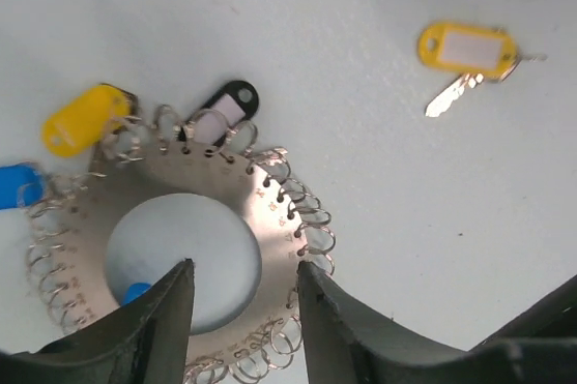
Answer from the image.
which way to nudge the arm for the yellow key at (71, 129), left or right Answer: left
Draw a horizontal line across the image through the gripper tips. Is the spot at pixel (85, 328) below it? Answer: yes
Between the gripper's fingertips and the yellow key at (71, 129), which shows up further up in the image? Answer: the yellow key at (71, 129)
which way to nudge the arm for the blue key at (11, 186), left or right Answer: left
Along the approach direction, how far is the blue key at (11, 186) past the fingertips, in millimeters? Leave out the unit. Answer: 68
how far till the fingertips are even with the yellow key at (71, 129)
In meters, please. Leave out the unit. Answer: 0.086
